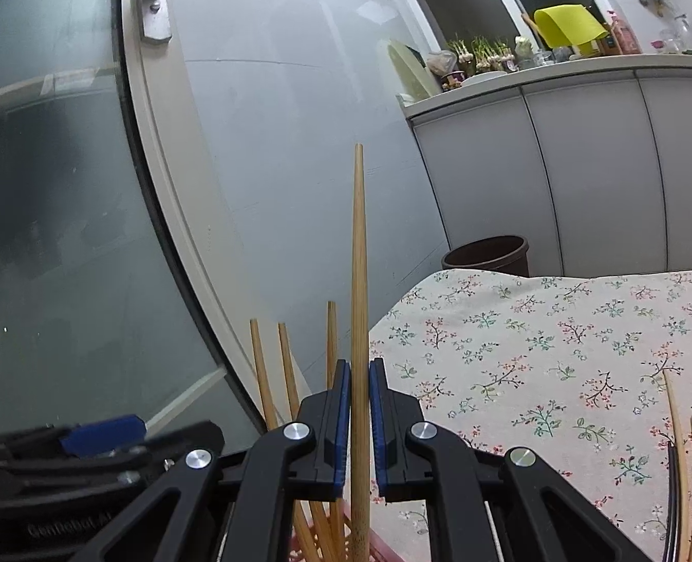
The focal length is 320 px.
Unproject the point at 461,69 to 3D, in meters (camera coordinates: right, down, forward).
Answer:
(0.552, -1.060, 1.235)

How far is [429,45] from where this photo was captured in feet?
4.33

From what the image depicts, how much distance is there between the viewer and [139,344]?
0.822 feet

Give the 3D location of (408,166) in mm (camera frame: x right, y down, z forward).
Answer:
(191, -362, 933)

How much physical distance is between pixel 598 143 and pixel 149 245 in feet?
3.50

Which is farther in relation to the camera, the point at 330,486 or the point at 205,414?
the point at 205,414

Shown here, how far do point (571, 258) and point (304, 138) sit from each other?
0.87 meters

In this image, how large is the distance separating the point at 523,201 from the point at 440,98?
1.391 ft

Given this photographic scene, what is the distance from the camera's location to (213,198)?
1.014 ft

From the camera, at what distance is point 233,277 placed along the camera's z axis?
321 mm

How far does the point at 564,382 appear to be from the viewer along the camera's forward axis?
0.27 metres

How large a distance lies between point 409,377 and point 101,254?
0.38 m

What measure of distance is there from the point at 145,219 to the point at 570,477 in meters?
0.45

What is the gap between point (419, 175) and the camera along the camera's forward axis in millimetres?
987

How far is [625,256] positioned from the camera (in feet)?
2.33

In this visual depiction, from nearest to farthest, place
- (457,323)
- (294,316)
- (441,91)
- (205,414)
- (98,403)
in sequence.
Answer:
1. (98,403)
2. (205,414)
3. (457,323)
4. (294,316)
5. (441,91)

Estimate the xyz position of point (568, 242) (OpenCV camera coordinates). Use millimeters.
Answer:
(706, -130, 824)

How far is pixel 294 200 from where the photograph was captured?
22.63 inches

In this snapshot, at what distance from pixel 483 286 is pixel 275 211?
15.03 inches

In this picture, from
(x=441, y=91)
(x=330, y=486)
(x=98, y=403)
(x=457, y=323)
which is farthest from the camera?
(x=441, y=91)

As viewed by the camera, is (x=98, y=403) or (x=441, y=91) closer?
(x=98, y=403)

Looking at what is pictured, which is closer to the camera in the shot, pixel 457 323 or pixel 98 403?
pixel 98 403

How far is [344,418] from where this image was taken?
3.49 inches
